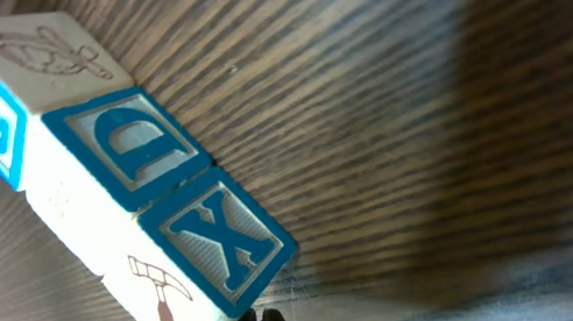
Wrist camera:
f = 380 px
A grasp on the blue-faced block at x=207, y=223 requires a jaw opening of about 2.9 centimeters.
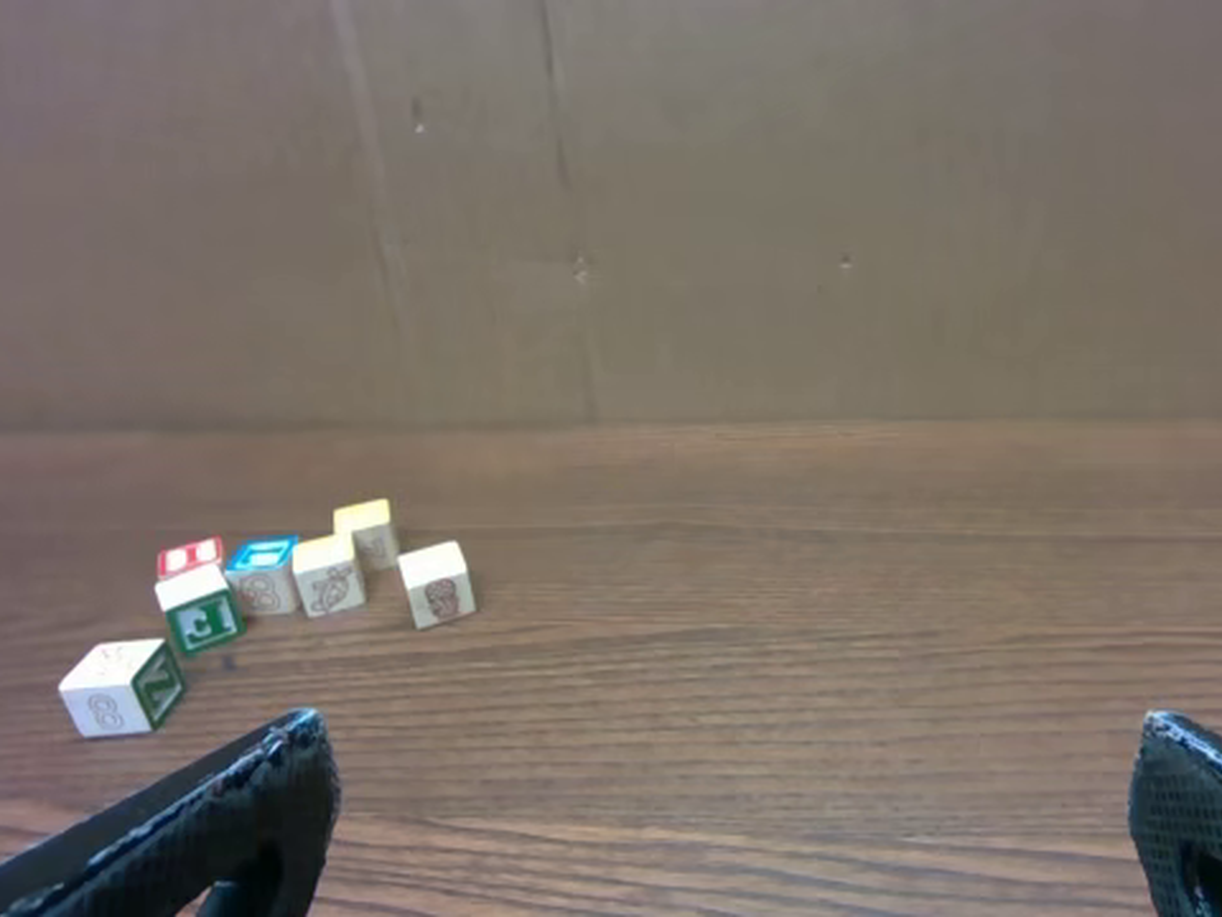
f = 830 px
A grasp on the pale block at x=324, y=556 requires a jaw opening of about 3.1 centimeters.
